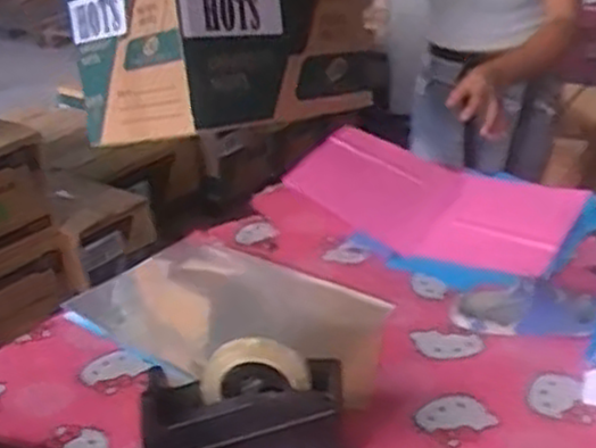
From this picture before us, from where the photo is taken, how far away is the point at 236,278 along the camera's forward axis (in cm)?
128.0

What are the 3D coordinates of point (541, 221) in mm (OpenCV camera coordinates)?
(397, -5, 1427)

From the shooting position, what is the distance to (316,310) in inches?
46.53

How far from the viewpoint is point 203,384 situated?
86.9 cm

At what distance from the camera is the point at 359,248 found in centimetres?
130.8

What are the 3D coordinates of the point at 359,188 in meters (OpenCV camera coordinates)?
(0.109, -0.063, 1.526)

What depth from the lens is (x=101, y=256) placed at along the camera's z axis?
2.643 meters

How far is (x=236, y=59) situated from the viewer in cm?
140.0

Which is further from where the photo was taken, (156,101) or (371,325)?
(156,101)

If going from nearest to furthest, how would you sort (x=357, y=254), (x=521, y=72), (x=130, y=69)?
(x=357, y=254)
(x=130, y=69)
(x=521, y=72)

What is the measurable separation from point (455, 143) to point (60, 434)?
1486 millimetres

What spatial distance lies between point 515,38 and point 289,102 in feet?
2.163

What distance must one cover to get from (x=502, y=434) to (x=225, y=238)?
1.923 ft

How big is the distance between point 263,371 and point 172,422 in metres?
0.105

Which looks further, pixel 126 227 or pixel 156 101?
pixel 126 227

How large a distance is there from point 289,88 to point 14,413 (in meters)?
0.776

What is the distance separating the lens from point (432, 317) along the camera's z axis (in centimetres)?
113.8

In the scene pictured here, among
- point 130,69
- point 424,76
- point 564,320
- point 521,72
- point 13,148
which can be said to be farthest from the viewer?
point 13,148

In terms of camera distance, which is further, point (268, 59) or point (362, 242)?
point (268, 59)

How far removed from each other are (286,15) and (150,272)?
0.555 metres

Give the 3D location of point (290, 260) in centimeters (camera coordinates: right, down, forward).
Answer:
(-1.1, 5.6, 130.7)

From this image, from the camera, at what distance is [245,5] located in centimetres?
146.5

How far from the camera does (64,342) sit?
3.673 ft
